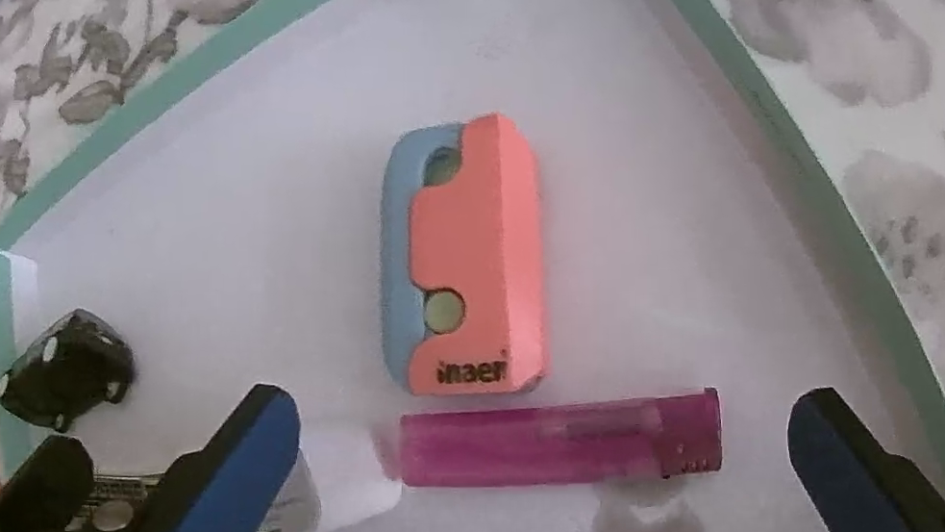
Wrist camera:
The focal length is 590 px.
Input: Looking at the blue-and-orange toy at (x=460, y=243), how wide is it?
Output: 0.041 m.
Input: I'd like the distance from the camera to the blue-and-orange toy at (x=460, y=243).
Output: 0.141 m.
